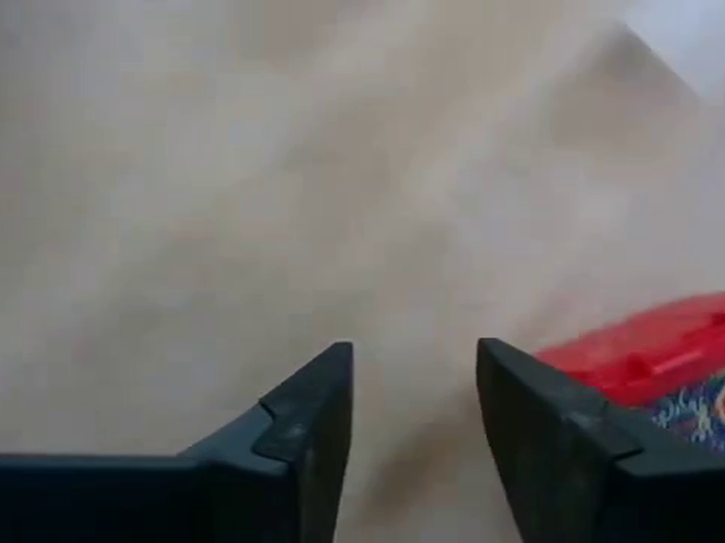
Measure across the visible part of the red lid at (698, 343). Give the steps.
Physical size ≈ 2.3 cm
Opposite edges: (682, 300), (710, 374)
Size in pixels = √((710 - 682)² + (374 - 300)²) = 79 px
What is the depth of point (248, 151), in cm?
13.7
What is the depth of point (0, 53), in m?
0.133
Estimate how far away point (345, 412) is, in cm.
9.1
